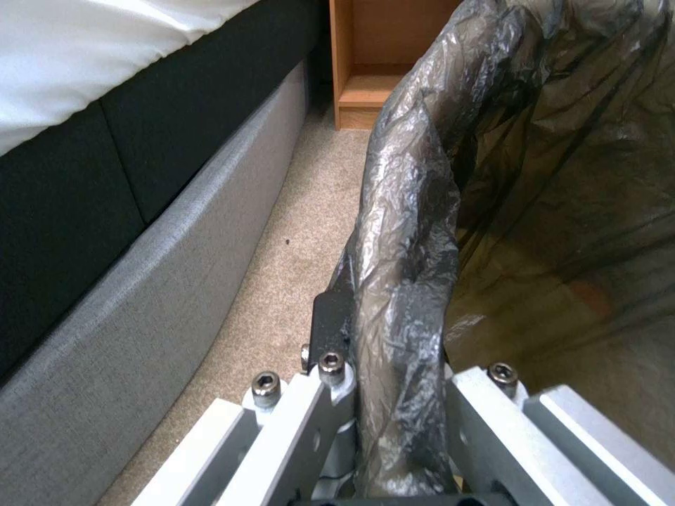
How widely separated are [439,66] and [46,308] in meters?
0.39

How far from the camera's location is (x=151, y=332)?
438 mm

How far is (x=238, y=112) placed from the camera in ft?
2.04

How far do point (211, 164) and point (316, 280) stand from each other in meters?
0.24

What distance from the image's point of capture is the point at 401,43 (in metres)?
1.18

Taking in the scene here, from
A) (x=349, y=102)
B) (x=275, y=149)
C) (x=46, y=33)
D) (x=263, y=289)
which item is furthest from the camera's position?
(x=349, y=102)

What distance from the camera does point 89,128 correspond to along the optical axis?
348 millimetres

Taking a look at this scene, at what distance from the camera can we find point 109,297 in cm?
38.0

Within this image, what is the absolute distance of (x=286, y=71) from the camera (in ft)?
2.65

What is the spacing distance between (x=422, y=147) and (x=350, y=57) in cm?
113.9

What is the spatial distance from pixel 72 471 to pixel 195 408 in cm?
14.9

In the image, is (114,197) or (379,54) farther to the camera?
(379,54)

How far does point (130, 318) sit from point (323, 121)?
77.6 centimetres

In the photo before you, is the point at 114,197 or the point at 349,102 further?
the point at 349,102

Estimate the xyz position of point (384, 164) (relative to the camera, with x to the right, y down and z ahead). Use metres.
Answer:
(0.017, -0.025, 0.124)

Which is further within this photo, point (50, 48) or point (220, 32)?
point (220, 32)

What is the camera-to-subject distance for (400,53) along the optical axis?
1192 millimetres

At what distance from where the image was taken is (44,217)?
12.43 inches

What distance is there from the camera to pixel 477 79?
0.15 m

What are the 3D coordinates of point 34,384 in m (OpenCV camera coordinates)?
(-0.291, 0.093, 0.326)

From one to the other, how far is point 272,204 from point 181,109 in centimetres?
32.8

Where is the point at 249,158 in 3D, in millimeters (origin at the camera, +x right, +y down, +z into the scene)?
(-163, -137, 642)

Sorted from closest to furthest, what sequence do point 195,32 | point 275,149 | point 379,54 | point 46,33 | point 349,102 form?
point 46,33, point 195,32, point 275,149, point 349,102, point 379,54
